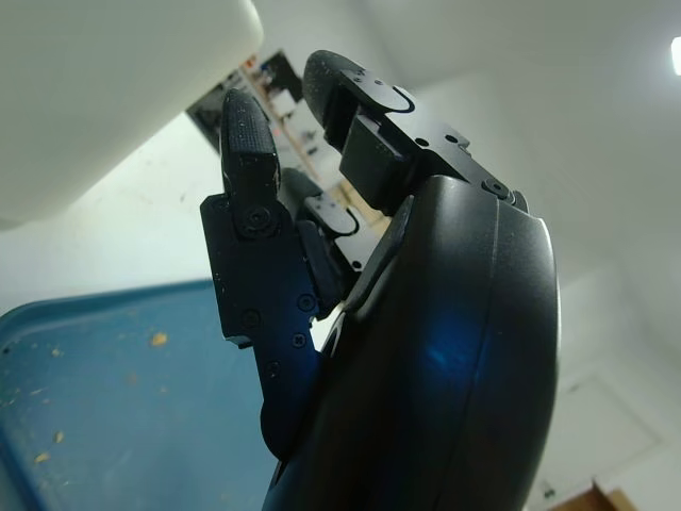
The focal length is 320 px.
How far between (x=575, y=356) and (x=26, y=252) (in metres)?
4.000

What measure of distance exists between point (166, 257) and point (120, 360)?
0.349 feet

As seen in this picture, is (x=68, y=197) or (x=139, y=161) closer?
(x=68, y=197)

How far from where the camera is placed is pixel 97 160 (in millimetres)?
151

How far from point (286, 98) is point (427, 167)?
2.466m

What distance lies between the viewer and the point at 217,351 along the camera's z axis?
0.781 feet

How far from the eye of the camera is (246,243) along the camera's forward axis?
0.076 meters

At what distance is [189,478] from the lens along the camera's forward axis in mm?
161

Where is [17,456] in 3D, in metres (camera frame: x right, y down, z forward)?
(-0.107, 0.070, 0.104)

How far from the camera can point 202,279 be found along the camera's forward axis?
0.277 m

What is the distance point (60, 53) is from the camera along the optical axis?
0.367 feet

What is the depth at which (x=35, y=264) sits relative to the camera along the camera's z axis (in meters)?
0.158

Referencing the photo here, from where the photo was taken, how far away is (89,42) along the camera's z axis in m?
0.113

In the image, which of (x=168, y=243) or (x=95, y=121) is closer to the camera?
(x=95, y=121)

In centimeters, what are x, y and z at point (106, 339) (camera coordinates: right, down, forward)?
(-11.8, 4.6, 16.7)

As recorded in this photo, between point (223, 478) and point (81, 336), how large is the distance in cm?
10.8

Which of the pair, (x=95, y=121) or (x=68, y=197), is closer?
(x=95, y=121)

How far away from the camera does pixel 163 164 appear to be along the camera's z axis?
0.346m

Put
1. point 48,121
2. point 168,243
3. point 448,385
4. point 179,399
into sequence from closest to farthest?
1. point 448,385
2. point 48,121
3. point 179,399
4. point 168,243

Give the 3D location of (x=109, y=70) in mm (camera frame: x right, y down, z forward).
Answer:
(-86, -70, 122)

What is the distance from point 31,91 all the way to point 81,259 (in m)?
0.100

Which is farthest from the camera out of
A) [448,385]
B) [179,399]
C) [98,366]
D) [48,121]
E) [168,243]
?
[168,243]

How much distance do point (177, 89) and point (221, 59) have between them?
24mm
